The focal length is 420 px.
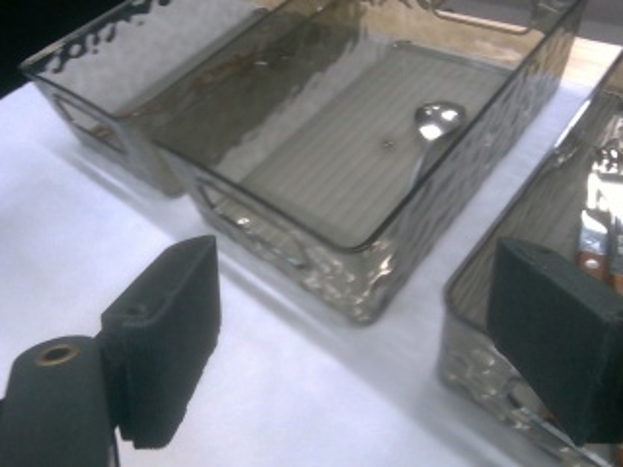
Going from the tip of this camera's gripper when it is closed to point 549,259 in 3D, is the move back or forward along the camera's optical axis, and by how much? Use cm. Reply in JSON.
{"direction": "back", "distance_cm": 2.9}

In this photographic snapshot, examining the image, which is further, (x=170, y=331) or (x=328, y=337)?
(x=328, y=337)

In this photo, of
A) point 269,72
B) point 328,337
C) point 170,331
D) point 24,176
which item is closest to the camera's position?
point 170,331

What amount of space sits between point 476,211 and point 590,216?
2.58 inches

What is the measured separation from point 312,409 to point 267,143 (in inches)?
7.78

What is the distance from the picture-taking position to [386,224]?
18.1 cm

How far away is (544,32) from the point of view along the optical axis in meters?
0.31

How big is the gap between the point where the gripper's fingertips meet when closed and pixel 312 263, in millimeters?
99

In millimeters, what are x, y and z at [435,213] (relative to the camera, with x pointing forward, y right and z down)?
(228, 67, -11)

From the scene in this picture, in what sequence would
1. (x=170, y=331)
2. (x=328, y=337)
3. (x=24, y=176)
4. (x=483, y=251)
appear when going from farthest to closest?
(x=24, y=176) > (x=328, y=337) > (x=483, y=251) > (x=170, y=331)

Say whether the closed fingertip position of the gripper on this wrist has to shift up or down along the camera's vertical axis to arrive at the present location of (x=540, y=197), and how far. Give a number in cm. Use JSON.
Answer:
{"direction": "up", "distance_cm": 2.4}

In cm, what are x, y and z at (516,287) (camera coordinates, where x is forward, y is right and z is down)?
(8.6, 4.2, 1.1)

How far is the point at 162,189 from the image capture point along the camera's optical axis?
1.053 feet

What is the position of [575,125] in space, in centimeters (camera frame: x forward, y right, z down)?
(19.7, 12.4, -5.1)

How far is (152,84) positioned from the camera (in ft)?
1.41

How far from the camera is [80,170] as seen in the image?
36.6 centimetres

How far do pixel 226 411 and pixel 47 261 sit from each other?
0.19 meters

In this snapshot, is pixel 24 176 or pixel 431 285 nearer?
pixel 431 285

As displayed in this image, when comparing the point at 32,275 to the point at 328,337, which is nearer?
the point at 328,337

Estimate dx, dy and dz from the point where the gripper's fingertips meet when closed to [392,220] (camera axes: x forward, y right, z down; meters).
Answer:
(0.070, 0.025, -0.012)

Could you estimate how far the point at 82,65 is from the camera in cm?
37.1

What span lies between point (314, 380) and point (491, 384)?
3.53 inches

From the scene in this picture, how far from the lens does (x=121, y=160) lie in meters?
0.34

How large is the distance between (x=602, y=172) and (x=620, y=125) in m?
0.05

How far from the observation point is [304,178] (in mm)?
313

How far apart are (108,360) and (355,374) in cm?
17.5

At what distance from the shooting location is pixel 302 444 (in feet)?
0.68
